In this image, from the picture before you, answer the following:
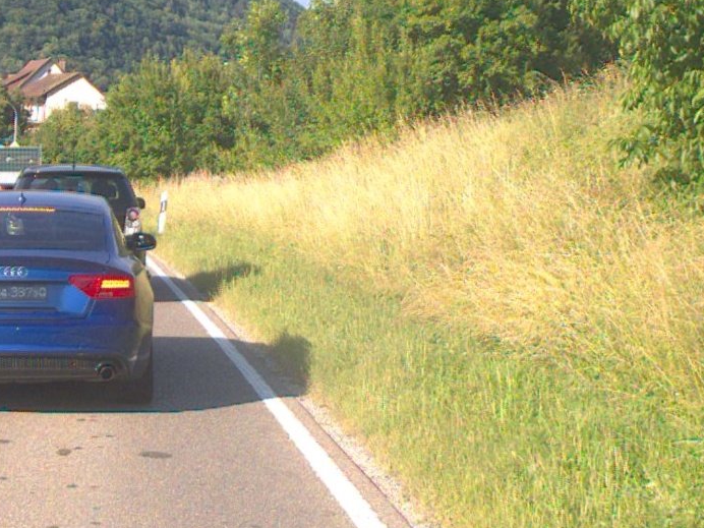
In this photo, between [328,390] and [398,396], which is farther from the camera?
[328,390]

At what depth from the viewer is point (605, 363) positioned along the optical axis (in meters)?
11.6

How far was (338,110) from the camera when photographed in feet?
126

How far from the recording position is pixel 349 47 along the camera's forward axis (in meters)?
44.8

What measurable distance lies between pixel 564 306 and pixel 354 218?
10277 millimetres

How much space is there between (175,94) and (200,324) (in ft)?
204

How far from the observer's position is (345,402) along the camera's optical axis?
1122 cm

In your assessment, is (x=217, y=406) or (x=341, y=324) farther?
(x=341, y=324)

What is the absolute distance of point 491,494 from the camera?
25.2ft

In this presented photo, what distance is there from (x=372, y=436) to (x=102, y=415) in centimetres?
190

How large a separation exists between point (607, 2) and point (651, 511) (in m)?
13.7

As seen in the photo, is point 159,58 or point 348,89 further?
point 159,58

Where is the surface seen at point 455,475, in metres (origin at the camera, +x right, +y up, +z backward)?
(0.50, -0.99, -8.27)

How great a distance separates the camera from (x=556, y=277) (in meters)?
14.3

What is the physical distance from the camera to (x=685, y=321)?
32.2 feet

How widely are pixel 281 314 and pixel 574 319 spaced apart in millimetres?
4744

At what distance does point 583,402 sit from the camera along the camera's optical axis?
9.86m

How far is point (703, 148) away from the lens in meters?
17.1

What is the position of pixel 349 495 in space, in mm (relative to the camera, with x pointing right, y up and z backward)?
(-20, -1075, -8110)

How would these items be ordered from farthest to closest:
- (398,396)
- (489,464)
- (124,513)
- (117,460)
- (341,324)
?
(341,324)
(398,396)
(117,460)
(489,464)
(124,513)

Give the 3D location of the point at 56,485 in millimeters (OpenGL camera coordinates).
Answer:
(-1457, -1046, -8076)

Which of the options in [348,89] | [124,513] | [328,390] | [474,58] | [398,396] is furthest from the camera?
[474,58]

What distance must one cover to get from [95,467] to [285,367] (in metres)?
5.14
